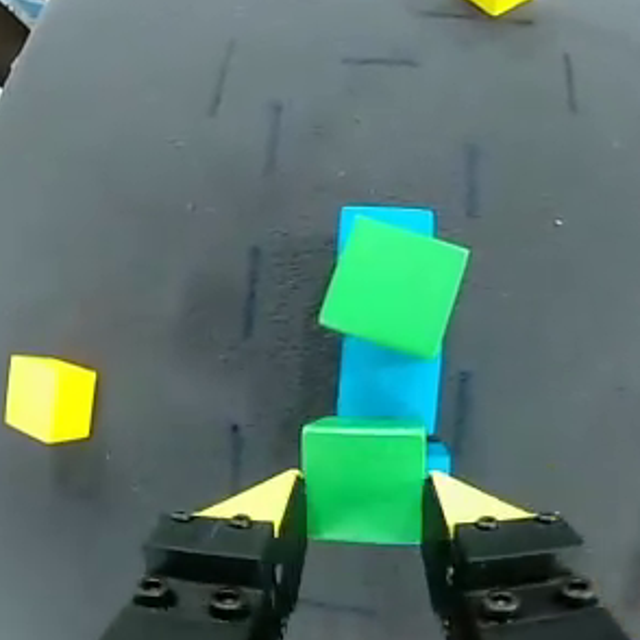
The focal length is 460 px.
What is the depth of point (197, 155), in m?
0.188
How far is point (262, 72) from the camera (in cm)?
19.1
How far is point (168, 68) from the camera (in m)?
0.198
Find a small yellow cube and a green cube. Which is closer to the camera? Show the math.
Small yellow cube: at (48, 403), depth ≈ 14.7 cm
Green cube: at (392, 292), depth ≈ 11.1 cm
Compare the depths: 11.1 < 14.7
Closer to the camera: green cube
